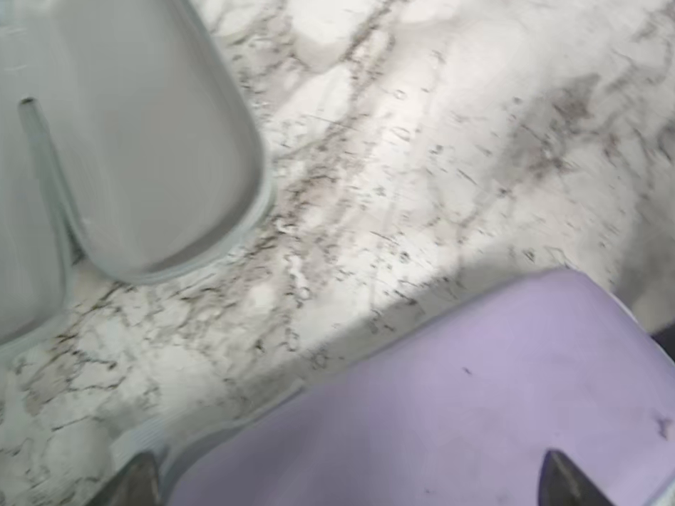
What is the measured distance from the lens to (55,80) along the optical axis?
218 millimetres

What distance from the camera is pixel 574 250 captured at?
227 millimetres

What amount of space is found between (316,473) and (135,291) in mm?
102

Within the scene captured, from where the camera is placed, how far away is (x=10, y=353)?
0.165 m

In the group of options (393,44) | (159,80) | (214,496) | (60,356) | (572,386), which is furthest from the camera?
(393,44)

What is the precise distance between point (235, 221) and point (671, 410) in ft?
0.537

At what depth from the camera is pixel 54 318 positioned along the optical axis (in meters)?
0.177

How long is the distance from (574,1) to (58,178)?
0.976 feet

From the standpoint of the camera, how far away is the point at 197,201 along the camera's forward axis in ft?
0.666

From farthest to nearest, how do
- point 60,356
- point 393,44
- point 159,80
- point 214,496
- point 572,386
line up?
point 393,44 → point 159,80 → point 60,356 → point 572,386 → point 214,496

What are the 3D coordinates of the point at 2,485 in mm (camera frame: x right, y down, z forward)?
(-114, 73, 171)

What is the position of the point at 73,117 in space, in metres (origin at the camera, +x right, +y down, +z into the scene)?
(-0.120, -0.058, 0.213)

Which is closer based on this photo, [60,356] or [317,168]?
[60,356]

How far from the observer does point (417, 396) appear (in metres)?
0.153

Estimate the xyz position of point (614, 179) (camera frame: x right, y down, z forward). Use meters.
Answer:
(0.141, -0.036, 0.242)

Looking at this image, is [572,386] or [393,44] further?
[393,44]

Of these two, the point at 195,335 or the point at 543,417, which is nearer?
the point at 543,417

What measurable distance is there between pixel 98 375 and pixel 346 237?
0.359 feet

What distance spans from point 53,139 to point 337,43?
0.143 m

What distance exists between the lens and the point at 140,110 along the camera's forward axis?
0.213 metres

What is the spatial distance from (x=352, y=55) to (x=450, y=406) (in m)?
0.170

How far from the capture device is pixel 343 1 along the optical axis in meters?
0.255

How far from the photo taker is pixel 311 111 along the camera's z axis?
0.753ft
